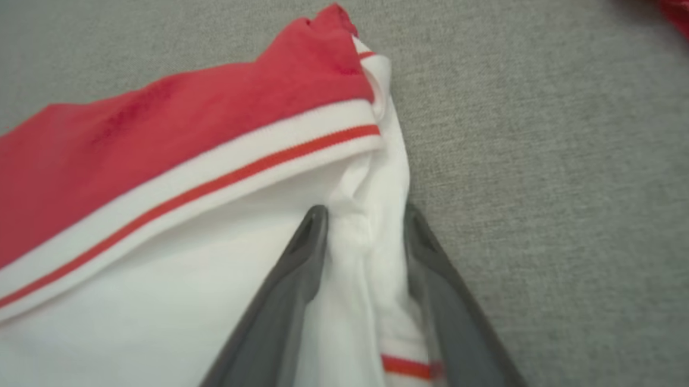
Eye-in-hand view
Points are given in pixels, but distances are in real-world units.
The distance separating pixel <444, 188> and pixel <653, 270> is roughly 6 centimetres.
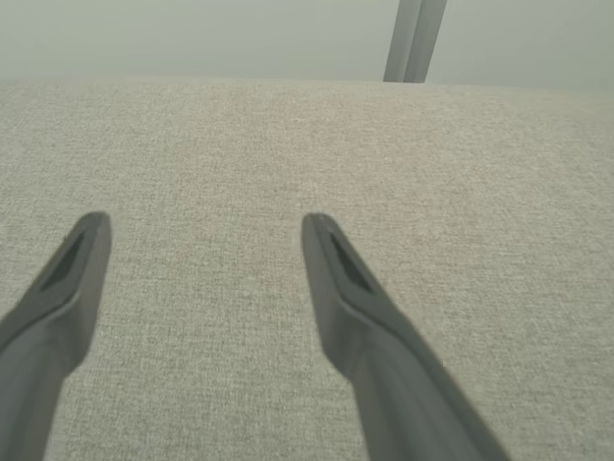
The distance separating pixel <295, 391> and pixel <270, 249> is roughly 8 centimetres.
